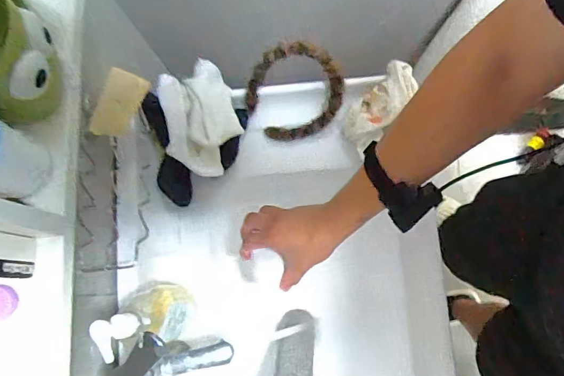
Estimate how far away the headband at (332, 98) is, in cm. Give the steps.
Edges: (294, 41), (294, 140)
Physical size ≈ 15.5 cm
Apparent size = 140 - 41 = 99 px
Focal length ≈ 420 px
Distance = focal length × physical size / apparent size = 420 × 15.5 / 99 = 65.8 cm
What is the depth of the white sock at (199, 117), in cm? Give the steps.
Edges: (200, 58), (199, 176)
Physical size ≈ 18.2 cm
Apparent size = √((200 - 199)² + (176 - 58)²) = 118 px
Distance = focal length × physical size / apparent size = 420 × 18.2 / 118 = 64.8 cm
